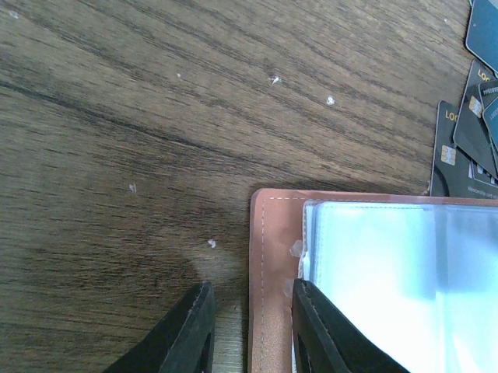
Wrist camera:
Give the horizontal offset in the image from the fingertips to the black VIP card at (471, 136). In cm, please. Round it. 11 cm right.
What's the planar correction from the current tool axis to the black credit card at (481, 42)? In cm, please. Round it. 13 cm right and 8 cm up.
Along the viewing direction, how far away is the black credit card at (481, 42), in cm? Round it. 17 cm.
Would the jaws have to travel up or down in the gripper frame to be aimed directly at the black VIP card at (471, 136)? Up.
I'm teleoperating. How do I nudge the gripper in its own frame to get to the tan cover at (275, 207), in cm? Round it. 1 cm right, 2 cm up and 2 cm forward.
